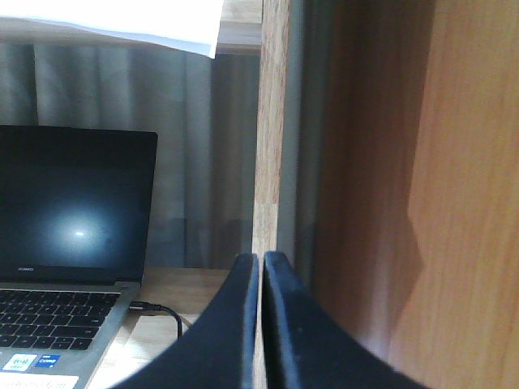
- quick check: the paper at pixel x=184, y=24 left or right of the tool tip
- Left, as far as I can tell.
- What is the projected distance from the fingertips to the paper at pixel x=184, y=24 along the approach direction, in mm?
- Around 137 mm to go.
